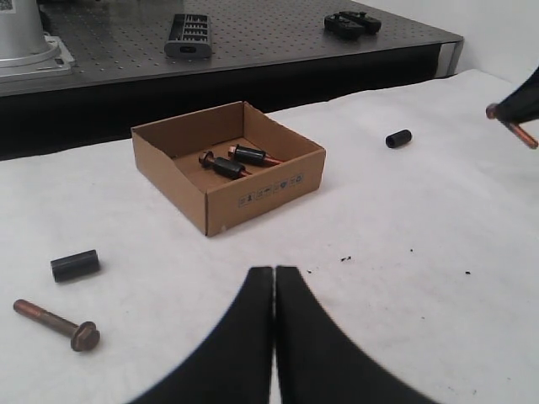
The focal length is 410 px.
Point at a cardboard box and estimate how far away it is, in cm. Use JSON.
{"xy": [216, 202], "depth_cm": 37.3}
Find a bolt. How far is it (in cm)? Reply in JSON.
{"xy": [85, 336], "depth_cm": 27.0}
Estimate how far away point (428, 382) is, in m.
0.277
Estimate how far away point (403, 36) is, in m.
0.817
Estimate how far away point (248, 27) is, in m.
0.793
